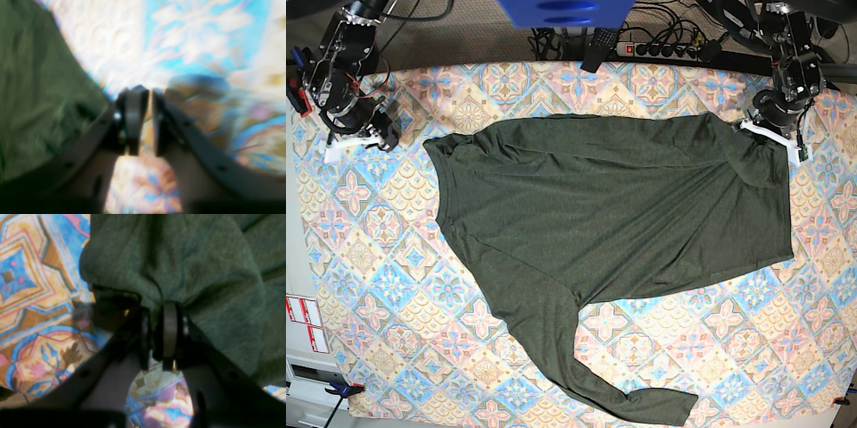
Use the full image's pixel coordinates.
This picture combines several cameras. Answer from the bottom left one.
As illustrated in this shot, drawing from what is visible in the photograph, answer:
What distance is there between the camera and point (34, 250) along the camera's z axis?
13.3 centimetres

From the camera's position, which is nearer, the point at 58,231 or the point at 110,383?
the point at 110,383

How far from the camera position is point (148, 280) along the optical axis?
0.380 feet

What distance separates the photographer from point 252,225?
0.384 ft

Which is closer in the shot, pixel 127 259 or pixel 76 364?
pixel 127 259

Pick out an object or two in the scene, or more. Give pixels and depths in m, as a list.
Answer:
- T-shirt (208, 258): 0.116 m

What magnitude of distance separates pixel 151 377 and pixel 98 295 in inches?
3.21

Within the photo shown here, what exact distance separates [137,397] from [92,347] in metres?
0.059

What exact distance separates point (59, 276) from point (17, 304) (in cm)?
3.9

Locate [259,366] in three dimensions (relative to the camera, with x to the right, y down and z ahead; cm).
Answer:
(10.0, 3.9, 12.7)

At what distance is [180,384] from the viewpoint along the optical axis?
0.464ft

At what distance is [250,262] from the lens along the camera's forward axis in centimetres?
11.4

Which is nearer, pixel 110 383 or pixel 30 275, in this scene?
pixel 110 383

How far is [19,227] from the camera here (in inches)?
5.16

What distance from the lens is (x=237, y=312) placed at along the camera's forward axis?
11.5 centimetres

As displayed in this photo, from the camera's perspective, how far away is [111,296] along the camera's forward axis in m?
0.121

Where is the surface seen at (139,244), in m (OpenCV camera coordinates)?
(-0.002, -0.055, 0.118)

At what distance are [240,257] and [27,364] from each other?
0.187m
